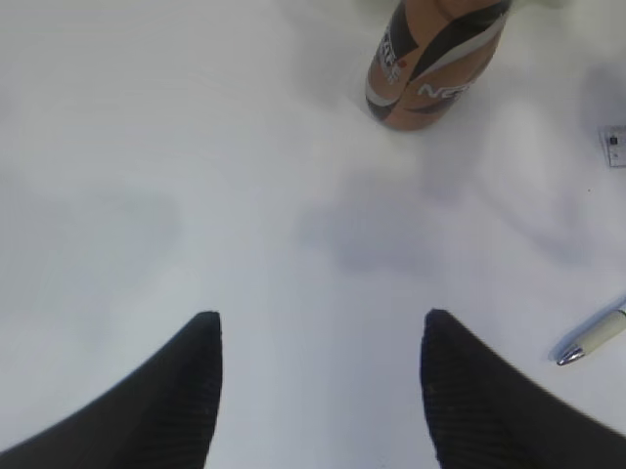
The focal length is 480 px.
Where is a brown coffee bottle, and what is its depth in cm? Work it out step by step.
Location: (440, 43)
Edges: (384, 35), (478, 75)
Span in pixels = sqrt((478 - 384)**2 + (75 - 35)**2) = 102 px
Physical span ~ 5.4 cm
Depth = focal length * physical span / span in pixels = 480 * 5.4 / 102 = 25.4 cm
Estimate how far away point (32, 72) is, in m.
0.307
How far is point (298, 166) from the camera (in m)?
0.314
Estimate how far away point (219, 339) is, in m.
0.117
